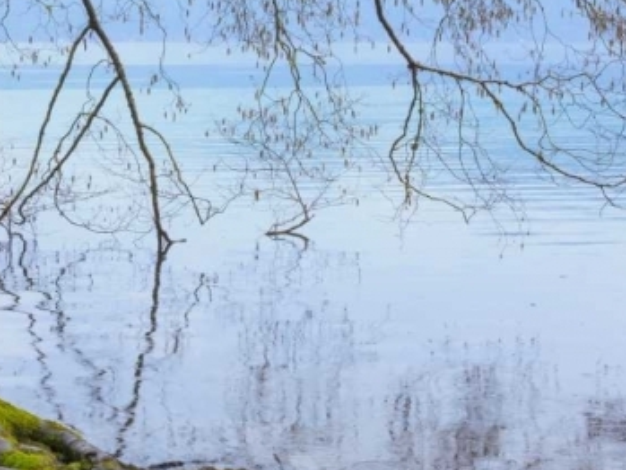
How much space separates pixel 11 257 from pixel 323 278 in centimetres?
614

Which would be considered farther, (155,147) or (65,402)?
(155,147)

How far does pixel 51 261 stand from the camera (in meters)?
24.8

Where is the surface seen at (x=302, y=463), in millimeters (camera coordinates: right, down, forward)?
(-93, 1953, 11946)

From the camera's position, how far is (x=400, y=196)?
32141 mm

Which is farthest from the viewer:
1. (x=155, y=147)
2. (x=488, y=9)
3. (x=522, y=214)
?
(x=155, y=147)

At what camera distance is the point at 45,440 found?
8368 mm

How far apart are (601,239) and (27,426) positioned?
62.2 ft

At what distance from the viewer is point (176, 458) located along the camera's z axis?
12.2m

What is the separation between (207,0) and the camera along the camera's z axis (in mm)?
12929

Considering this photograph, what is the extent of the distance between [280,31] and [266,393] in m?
4.13

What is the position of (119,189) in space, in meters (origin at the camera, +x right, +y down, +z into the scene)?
(-4.83, -1.14, 34.44)

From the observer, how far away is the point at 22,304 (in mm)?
20378

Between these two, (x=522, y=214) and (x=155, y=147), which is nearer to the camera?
(x=522, y=214)

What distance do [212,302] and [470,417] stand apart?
758 centimetres

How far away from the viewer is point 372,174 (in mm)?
37201

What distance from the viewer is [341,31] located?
12.6m

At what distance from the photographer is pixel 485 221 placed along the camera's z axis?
1144 inches

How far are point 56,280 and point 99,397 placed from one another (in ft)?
27.2

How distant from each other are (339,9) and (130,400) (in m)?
4.93

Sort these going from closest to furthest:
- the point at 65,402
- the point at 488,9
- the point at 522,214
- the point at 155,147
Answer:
the point at 488,9 → the point at 65,402 → the point at 522,214 → the point at 155,147

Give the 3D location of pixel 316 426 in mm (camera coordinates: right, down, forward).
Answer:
(33, 1815, 13279)
